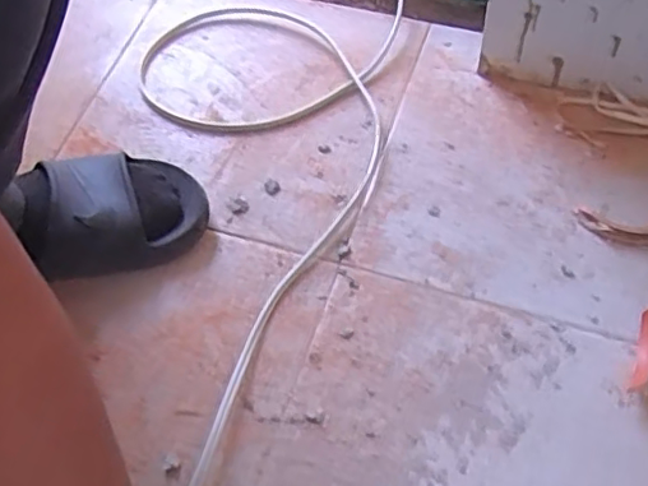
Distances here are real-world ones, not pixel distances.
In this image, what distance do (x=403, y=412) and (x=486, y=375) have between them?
2.84 inches

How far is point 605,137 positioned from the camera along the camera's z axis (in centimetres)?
66.4

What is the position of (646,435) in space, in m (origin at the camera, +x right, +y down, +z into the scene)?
(0.238, 0.142, 0.526)

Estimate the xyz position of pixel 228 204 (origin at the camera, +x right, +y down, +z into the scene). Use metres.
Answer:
(-0.086, -0.035, 0.661)

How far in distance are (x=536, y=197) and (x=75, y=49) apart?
51.3 cm

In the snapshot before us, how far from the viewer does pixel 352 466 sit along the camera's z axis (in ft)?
1.748

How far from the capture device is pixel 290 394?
56.5cm

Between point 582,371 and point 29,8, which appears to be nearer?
point 29,8

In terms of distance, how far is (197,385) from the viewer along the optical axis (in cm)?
57.5

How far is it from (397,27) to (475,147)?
180 millimetres

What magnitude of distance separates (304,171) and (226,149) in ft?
0.267

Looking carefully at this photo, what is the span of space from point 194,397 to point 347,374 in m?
0.121

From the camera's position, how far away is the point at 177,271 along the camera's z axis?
0.631 meters

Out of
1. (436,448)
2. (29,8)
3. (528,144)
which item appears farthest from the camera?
(528,144)

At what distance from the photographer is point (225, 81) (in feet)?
2.457

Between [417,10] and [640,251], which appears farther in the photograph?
[417,10]

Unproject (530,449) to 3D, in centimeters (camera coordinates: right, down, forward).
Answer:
(15.2, 15.3, 53.0)

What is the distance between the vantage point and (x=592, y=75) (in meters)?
0.678

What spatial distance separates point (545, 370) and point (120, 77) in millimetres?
513

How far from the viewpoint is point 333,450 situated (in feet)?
1.772

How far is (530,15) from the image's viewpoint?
643 mm

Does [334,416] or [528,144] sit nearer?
[334,416]

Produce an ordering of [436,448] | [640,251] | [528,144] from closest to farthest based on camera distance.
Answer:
[436,448] < [640,251] < [528,144]
